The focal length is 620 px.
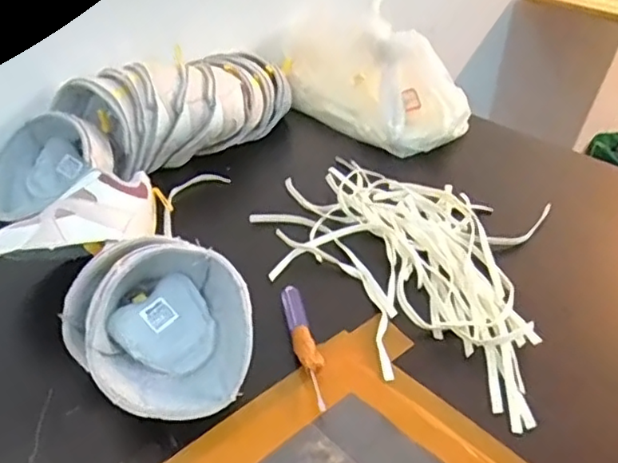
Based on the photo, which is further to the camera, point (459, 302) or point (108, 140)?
point (108, 140)

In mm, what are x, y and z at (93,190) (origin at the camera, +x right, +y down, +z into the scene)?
(-172, -33, 493)

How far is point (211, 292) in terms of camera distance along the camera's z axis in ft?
1.508

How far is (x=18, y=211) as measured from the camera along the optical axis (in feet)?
2.053

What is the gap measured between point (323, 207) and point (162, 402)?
0.900ft

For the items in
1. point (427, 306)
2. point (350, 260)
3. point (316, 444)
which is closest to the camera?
point (316, 444)

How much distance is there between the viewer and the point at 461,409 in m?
0.433

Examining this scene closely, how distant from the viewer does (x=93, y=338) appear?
1.334 feet

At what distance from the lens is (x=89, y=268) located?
450 millimetres

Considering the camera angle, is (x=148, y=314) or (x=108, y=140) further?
(x=108, y=140)

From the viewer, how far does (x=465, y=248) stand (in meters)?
0.565

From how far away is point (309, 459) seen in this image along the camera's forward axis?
39.7cm

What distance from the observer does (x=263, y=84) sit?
2.423 feet

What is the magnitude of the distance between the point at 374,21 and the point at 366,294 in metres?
0.416

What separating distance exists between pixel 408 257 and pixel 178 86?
1.005ft

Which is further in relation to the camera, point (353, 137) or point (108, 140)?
point (353, 137)

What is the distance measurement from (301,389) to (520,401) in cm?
15.3

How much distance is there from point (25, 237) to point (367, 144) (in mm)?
415

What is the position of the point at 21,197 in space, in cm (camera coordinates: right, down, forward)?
(-29.4, -3.5, 63.1)

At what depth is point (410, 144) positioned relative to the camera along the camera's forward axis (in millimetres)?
715

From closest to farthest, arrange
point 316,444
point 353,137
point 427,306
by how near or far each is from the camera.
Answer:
point 316,444 → point 427,306 → point 353,137

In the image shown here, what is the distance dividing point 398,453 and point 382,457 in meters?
0.011

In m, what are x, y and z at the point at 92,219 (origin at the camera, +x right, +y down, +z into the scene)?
(-0.170, -0.009, 0.484)
